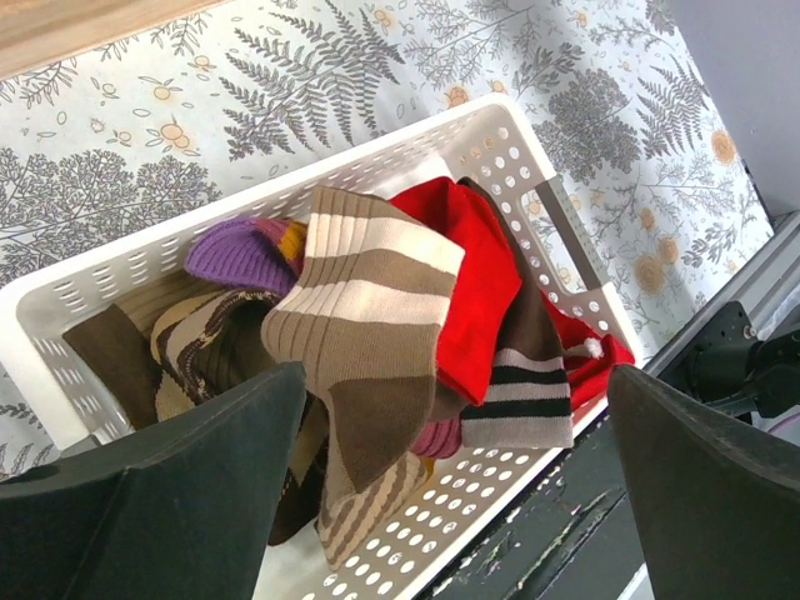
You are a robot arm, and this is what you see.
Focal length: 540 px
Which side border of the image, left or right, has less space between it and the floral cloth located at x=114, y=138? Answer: Left.
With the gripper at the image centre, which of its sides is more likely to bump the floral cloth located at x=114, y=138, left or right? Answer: Left.
